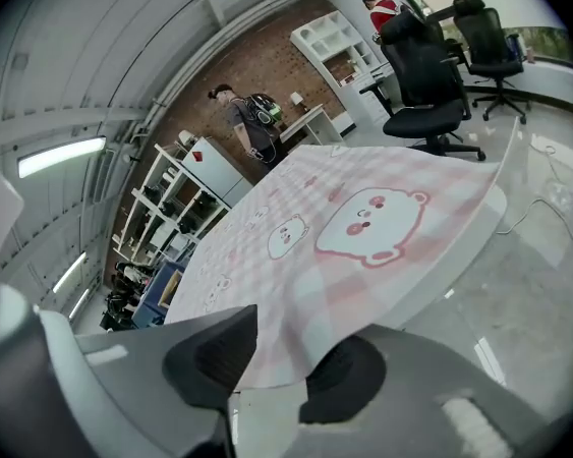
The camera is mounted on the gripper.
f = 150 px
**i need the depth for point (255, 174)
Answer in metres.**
2.81 metres.

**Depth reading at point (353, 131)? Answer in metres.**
2.56 metres.

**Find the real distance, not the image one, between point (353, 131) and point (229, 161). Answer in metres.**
2.34 metres.

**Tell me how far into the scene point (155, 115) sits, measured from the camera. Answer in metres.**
1.63 metres.

